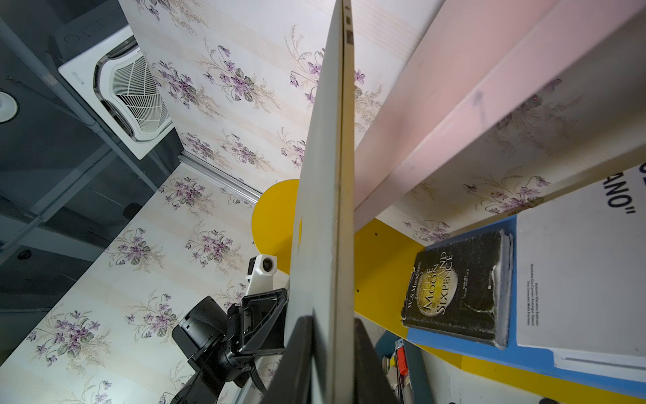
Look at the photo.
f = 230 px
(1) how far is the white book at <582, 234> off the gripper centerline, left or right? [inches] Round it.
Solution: 10 inches to the right
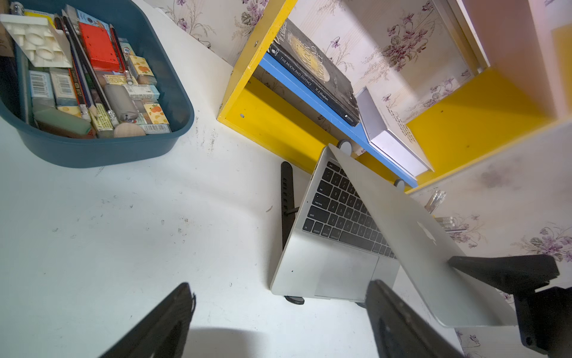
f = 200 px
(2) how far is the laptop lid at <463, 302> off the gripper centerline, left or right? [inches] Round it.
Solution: 7 inches to the right
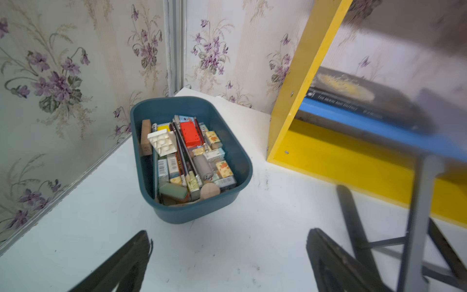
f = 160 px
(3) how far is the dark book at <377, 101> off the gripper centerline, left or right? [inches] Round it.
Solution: 10 inches to the right
